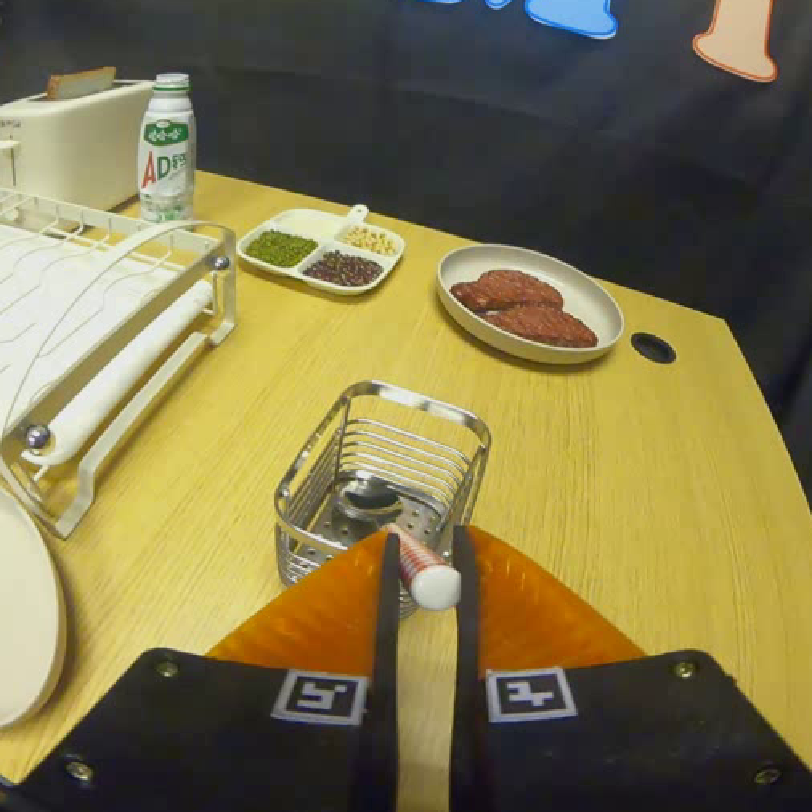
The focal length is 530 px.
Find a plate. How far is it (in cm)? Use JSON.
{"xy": [469, 259], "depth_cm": 56.9}
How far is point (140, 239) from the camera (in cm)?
25.1
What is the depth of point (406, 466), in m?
0.32
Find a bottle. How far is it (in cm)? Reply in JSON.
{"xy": [170, 114], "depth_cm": 42.4}
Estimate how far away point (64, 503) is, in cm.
22.7
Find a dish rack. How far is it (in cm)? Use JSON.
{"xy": [7, 299], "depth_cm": 33.6}
